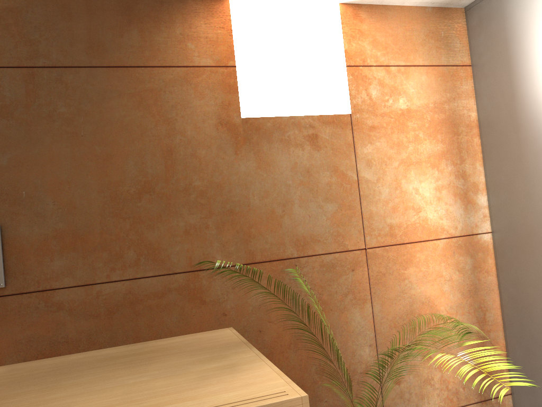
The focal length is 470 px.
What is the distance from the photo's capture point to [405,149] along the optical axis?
2.56 m

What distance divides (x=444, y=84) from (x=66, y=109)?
6.55 ft

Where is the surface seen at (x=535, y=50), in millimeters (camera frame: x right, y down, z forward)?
(1297, -749, 2302)

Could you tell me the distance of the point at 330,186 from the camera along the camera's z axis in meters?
2.42

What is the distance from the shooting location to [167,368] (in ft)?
5.46

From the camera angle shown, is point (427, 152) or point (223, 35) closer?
point (223, 35)

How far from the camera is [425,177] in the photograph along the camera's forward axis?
2.59m

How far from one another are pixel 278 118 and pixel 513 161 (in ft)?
4.18

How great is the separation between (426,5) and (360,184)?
111cm

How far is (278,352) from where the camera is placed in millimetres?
2283

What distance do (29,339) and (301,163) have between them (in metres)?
1.46

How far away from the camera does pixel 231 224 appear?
89.0 inches

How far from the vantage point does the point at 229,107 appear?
2.30 m

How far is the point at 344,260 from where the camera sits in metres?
2.42

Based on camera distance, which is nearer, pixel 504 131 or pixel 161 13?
pixel 161 13

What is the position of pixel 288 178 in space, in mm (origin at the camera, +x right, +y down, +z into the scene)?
(86, -124, 2358)

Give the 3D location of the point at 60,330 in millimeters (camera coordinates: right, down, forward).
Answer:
(-905, 546, 2014)

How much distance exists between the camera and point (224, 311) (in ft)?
7.29

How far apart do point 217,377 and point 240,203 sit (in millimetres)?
956

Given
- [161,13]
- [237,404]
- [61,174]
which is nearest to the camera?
[237,404]

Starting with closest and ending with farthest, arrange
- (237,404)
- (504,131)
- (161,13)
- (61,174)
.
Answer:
(237,404)
(61,174)
(161,13)
(504,131)

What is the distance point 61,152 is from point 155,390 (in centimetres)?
116

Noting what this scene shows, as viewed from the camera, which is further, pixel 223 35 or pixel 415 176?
pixel 415 176
